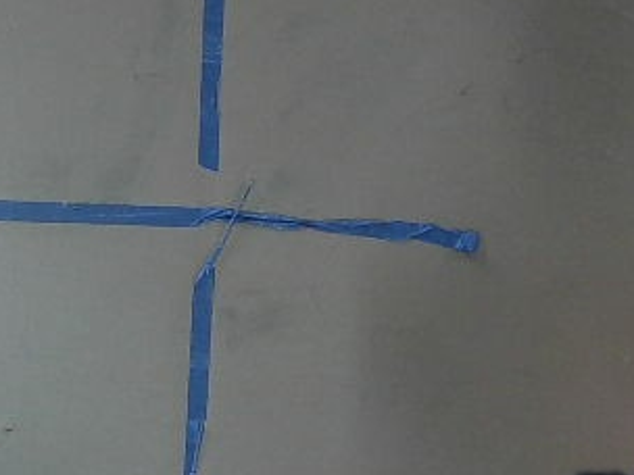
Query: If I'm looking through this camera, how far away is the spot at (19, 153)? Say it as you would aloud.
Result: forty-five centimetres
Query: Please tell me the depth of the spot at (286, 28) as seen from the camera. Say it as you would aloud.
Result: forty-six centimetres
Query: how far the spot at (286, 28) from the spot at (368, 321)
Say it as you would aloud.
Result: fifteen centimetres
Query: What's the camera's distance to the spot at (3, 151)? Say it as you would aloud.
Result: forty-five centimetres
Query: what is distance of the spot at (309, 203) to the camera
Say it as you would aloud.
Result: forty-eight centimetres
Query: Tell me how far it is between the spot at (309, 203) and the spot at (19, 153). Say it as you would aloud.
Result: fourteen centimetres
